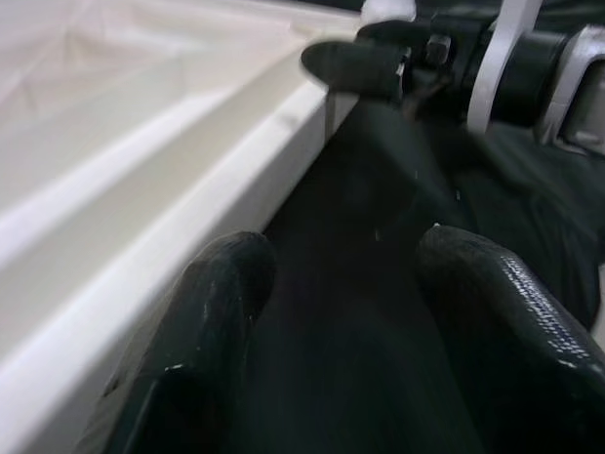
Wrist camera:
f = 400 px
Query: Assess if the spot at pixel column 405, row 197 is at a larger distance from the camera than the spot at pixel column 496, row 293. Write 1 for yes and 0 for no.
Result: 1
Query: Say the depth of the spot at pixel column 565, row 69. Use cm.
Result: Maybe 16.9 cm.
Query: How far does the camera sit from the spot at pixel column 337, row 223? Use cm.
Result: That's 21.3 cm.
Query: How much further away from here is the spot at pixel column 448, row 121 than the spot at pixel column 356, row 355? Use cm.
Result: It's 4.8 cm deeper.
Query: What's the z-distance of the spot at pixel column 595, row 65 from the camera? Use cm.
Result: Estimated at 16.4 cm.
